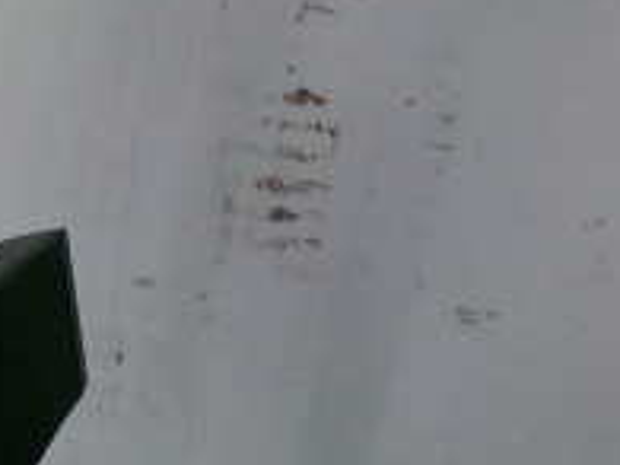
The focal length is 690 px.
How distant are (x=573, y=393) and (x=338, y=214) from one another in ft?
0.37

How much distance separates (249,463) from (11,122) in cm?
16.3

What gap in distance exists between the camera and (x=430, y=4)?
0.845ft

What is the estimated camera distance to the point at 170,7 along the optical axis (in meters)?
0.27

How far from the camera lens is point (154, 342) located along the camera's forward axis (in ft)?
0.90

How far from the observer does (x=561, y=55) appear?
0.831 feet

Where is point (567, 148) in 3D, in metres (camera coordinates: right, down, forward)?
(0.097, -0.032, 0.255)

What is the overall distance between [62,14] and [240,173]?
93 mm

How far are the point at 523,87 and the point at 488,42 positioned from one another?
0.02m

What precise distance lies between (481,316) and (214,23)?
0.15 meters

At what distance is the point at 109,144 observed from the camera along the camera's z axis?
0.27 metres

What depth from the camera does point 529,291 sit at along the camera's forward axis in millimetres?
259

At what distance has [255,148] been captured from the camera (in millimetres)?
267

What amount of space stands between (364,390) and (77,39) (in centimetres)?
17.5

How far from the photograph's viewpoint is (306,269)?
267 mm

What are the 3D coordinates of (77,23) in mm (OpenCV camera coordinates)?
(-89, -80, 272)

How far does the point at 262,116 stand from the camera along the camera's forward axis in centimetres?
26.6

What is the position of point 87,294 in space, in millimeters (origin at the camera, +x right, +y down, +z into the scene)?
(-87, 25, 277)
